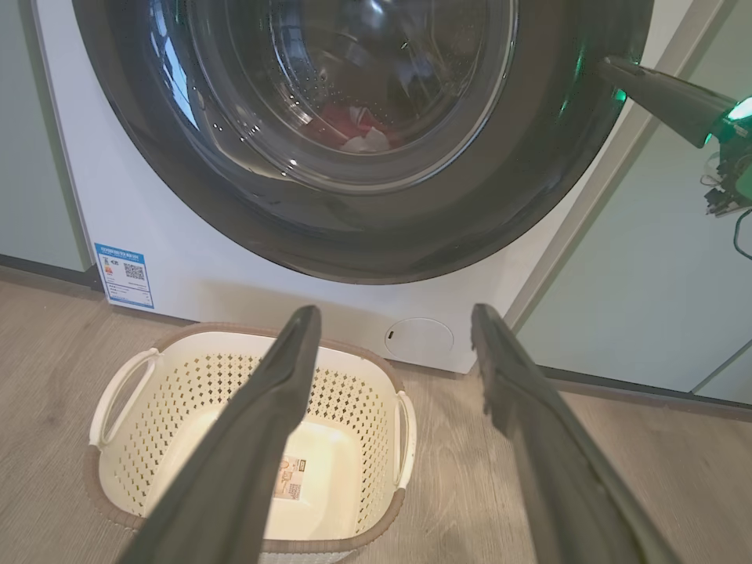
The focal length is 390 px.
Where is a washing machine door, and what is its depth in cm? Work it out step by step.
Position in the image: (534, 157)
Edge pixels: (132, 142), (602, 142)
Size in the image = 602 - 132 = 470 px
Physical size: about 48.0 cm
Distance = focal length * physical size / size in the image = 390 * 48.0 / 470 = 39.8 cm
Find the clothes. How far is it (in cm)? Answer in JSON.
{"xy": [356, 130], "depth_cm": 43.2}
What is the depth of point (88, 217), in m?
0.500
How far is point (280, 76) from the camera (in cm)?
41.1
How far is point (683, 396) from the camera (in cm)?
76.3
